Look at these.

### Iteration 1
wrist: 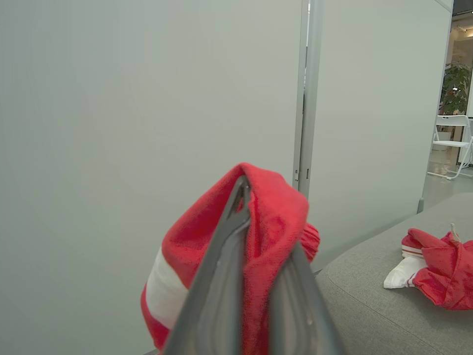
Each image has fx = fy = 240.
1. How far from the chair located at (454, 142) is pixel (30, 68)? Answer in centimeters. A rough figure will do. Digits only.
401
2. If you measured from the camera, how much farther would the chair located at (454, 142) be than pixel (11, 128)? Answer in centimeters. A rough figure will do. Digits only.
249
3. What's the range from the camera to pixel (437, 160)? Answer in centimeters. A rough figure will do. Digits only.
364
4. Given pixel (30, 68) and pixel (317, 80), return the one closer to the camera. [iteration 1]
pixel (30, 68)
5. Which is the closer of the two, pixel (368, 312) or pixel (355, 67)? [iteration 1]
pixel (368, 312)

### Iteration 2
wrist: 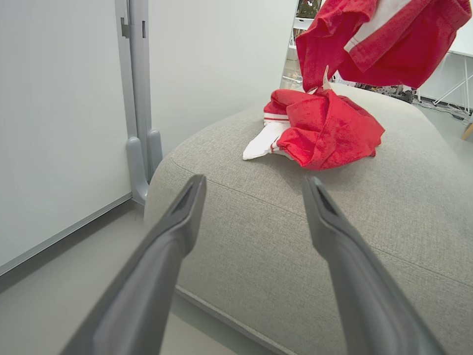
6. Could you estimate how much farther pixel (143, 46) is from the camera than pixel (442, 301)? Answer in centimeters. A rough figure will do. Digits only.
31
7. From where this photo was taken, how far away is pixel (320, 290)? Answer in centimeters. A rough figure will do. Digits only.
28
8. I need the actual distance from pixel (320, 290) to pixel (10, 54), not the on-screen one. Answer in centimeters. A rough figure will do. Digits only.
55
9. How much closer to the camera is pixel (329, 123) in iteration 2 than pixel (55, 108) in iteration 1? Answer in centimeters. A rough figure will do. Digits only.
14
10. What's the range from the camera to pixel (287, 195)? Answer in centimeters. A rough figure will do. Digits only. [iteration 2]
31
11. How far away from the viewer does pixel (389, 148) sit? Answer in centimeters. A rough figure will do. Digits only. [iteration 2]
42
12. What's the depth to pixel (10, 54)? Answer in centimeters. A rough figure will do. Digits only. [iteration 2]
35
